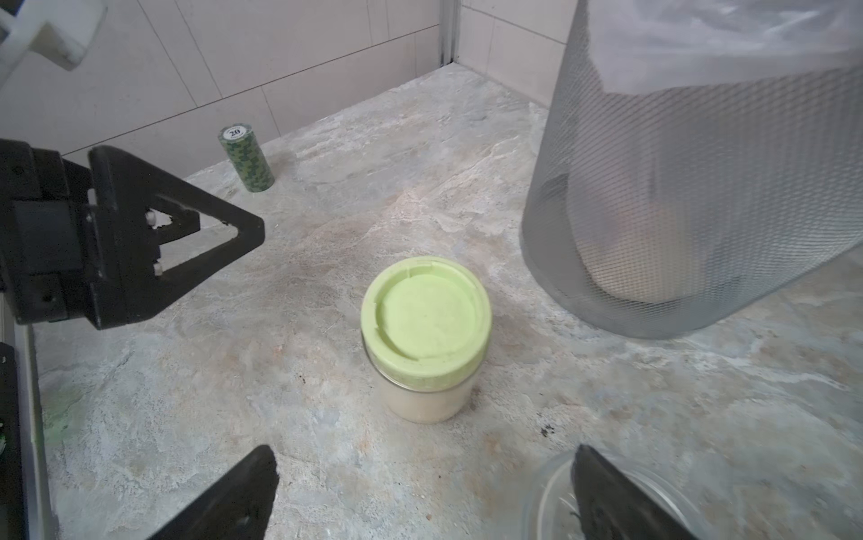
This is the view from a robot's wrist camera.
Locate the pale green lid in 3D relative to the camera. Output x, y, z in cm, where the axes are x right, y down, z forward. (0.6, 1.3, 19.2)
